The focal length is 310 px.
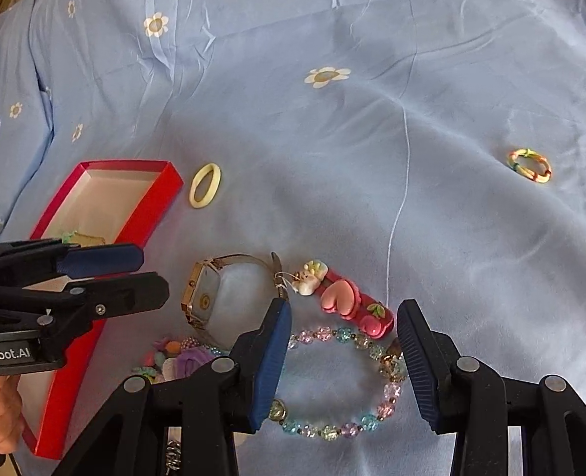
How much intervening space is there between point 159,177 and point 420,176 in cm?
20.6

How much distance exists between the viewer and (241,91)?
317 millimetres

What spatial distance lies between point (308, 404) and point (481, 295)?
0.095 meters

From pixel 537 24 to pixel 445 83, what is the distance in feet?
0.466

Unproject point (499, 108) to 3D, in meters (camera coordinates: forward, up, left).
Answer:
(0.181, 0.100, -0.155)

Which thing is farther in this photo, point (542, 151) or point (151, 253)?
point (151, 253)

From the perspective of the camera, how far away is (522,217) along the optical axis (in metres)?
0.125

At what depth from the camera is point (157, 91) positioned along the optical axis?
424 millimetres

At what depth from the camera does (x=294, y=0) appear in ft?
1.010

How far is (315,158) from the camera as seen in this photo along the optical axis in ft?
0.672

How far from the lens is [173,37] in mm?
378

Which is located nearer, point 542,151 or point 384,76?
point 542,151

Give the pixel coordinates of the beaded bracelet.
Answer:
(335, 379)

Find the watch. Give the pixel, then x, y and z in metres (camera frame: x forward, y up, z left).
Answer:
[210, 293], at (0.181, -0.033, 0.051)

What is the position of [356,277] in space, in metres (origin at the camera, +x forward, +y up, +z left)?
(0.154, -0.020, -0.032)

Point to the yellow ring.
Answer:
[205, 185]

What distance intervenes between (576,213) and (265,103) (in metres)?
0.273

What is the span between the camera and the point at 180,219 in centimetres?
24.4

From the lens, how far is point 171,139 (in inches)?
12.55

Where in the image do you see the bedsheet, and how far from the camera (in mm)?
(435, 83), 216 mm

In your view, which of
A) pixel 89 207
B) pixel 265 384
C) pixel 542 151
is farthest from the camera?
pixel 89 207
